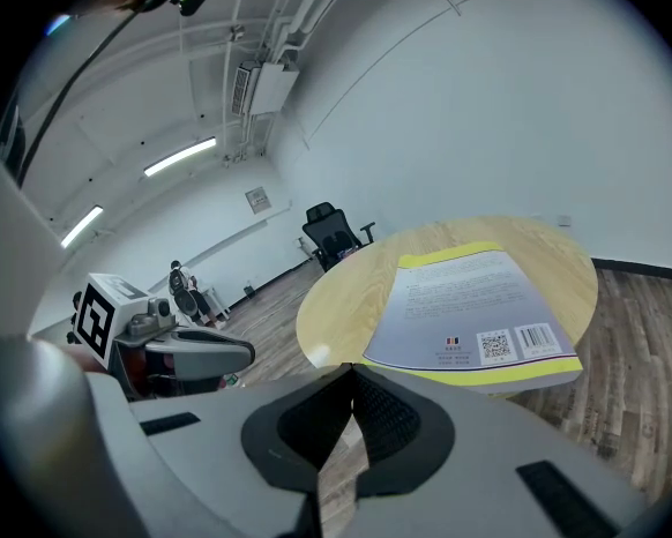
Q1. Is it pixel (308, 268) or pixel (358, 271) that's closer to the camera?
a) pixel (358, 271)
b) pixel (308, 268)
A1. a)

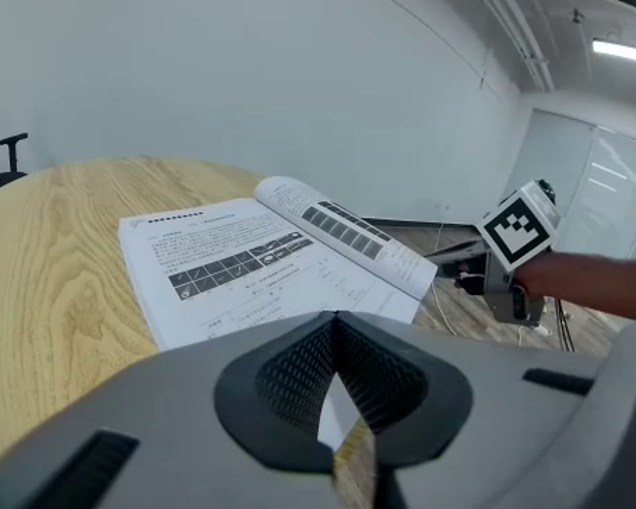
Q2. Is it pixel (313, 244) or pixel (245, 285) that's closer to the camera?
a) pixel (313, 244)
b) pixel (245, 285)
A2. b)

